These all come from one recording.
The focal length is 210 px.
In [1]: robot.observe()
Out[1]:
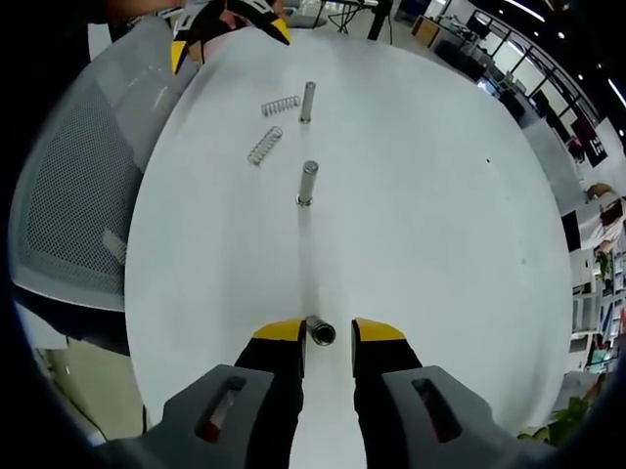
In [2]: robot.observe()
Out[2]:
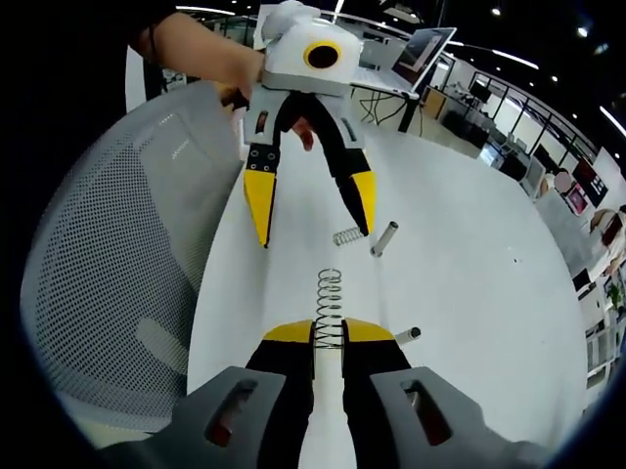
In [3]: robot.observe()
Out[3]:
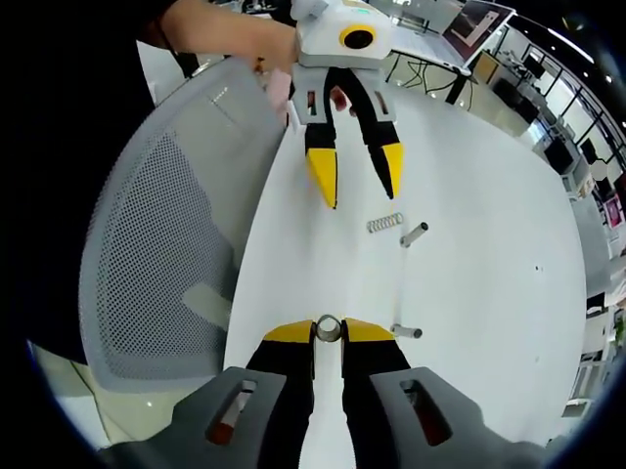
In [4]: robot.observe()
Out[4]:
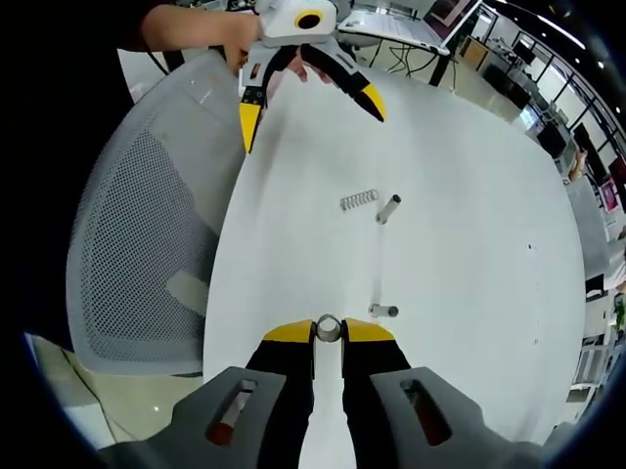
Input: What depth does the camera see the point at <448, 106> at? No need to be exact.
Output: The camera is separated from the point at <448, 106> by 403 millimeters.
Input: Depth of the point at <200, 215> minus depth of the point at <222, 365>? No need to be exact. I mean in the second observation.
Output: The depth of the point at <200, 215> exceeds that of the point at <222, 365> by 97 millimeters.
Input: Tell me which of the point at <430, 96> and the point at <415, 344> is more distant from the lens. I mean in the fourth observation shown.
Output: Between the point at <430, 96> and the point at <415, 344>, the one lying at greater depth is the point at <430, 96>.
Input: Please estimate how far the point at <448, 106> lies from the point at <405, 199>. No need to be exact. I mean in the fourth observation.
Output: The point at <405, 199> lies at a distance from the point at <448, 106> of about 381 millimeters.
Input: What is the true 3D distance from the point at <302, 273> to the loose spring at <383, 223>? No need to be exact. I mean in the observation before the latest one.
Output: The segment joining the point at <302, 273> and the loose spring at <383, 223> has a length of 129 millimeters.
